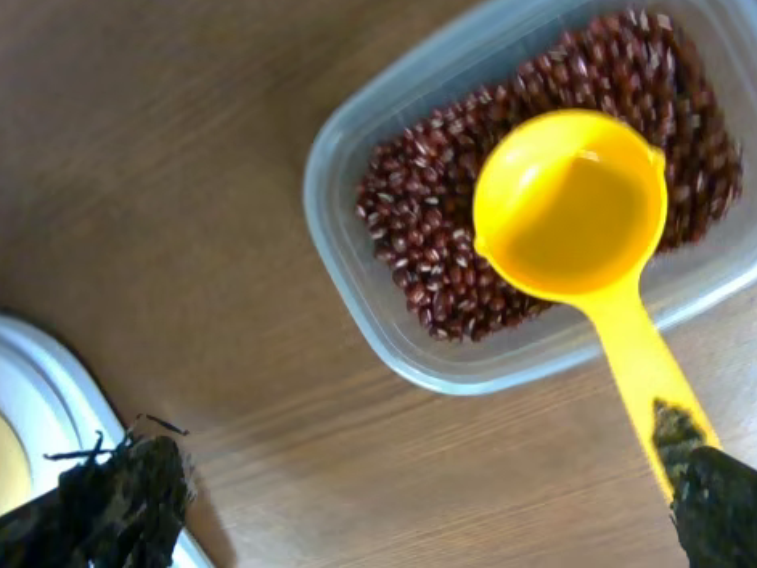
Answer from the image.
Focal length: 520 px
### Quick one: lateral offset from the jaws to the yellow scoop located at (x=572, y=189)? A rough figure will do. Use a full sentence.
Measured left/right from the fingertips, the yellow scoop located at (x=572, y=189) sits 5 centimeters to the right.

### Tell me how much farther the gripper must advance to line up with the yellow scoop located at (x=572, y=189). A rough figure will do. Use a full sentence.
To be level with the yellow scoop located at (x=572, y=189), the gripper must still advance 11 centimeters.

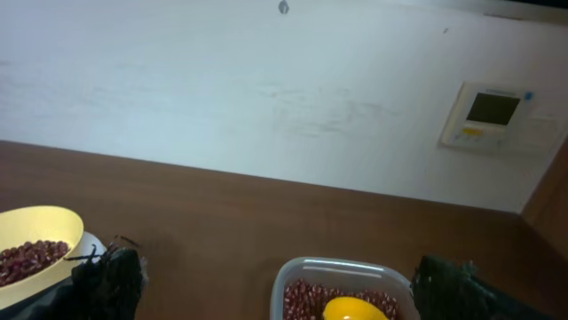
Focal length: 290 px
### Quick one: lateral offset from the jaws to the bright yellow scoop located at (x=346, y=308)? A rough figure will do. Use a full sentence.
Measured left/right from the fingertips, the bright yellow scoop located at (x=346, y=308) sits 7 centimeters to the right.

### Tell me how much farther the gripper must advance to line up with the bowl located at (x=42, y=222). A rough figure will do. Use a full sentence.
To be level with the bowl located at (x=42, y=222), the gripper must still advance 21 centimeters.

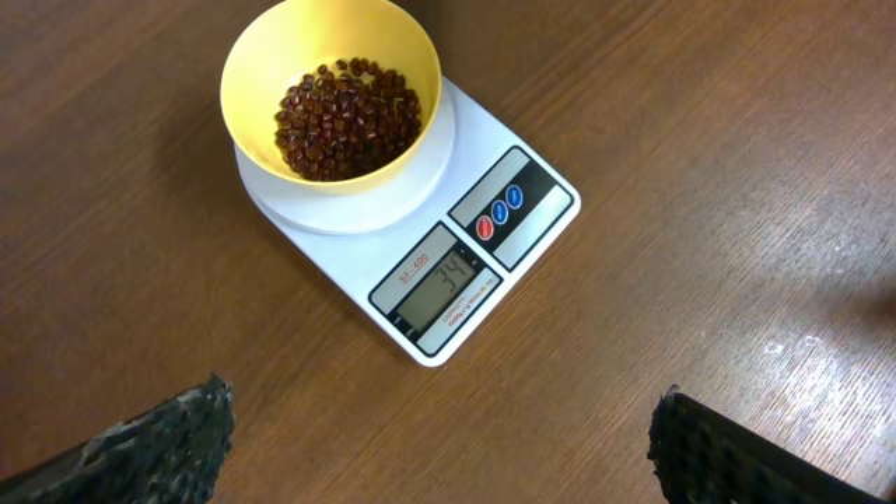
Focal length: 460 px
### Quick one: lateral offset from the jaws to the bowl located at (x=310, y=32)? A rough figure will do. Use a full sentence.
Measured left/right from the fingertips, the bowl located at (x=310, y=32) sits 8 centimeters to the left.

### Tell me how much farther the gripper must advance to line up with the display located at (x=450, y=277). A rough figure will do. Use a full sentence.
To be level with the display located at (x=450, y=277), the gripper must still advance 18 centimeters.

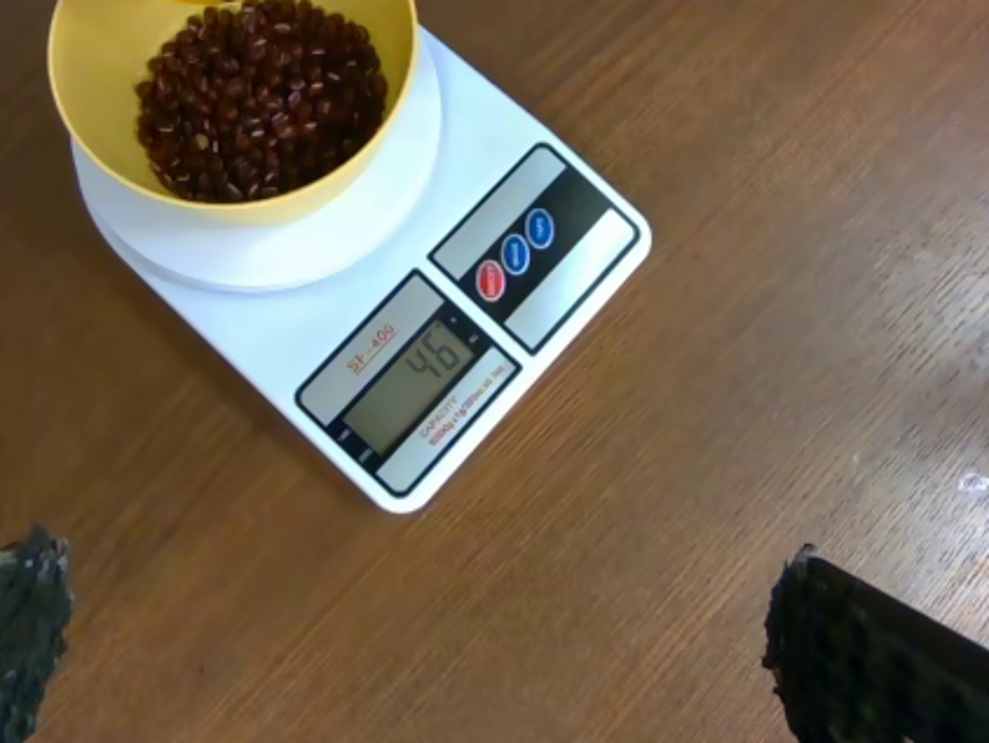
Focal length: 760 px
### Quick one: lateral offset from the jaws to the bowl located at (x=118, y=19)? A rough figure will do. Use a full sentence.
Measured left/right from the fingertips, the bowl located at (x=118, y=19) sits 11 centimeters to the left.

### Tell me how much farther the gripper must advance to line up with the bowl located at (x=118, y=19). A rough figure will do. Use a full sentence.
To be level with the bowl located at (x=118, y=19), the gripper must still advance 22 centimeters.

